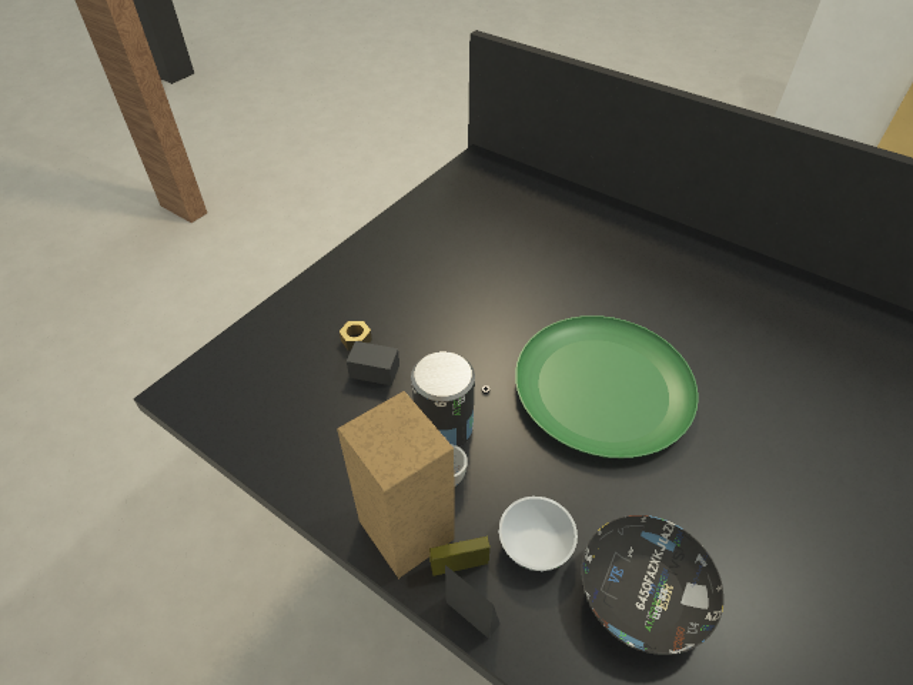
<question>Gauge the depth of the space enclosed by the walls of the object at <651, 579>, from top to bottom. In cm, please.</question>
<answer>3.4</answer>
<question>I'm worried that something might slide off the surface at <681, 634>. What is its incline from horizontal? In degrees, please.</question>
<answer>37</answer>
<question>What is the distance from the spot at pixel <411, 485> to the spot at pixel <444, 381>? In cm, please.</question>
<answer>17.9</answer>
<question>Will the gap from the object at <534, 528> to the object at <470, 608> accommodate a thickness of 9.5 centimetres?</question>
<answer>No.</answer>
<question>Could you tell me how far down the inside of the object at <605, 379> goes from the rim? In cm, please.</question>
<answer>1.7</answer>
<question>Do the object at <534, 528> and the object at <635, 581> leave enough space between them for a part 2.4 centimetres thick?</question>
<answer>No.</answer>
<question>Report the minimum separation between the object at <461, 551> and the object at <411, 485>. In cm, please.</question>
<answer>0.8</answer>
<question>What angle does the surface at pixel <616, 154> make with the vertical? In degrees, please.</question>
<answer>0</answer>
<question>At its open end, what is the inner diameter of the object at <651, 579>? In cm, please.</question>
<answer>13.9</answer>
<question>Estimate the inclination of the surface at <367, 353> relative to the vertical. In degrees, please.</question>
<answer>90</answer>
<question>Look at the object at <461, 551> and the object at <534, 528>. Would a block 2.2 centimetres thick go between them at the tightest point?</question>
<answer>No.</answer>
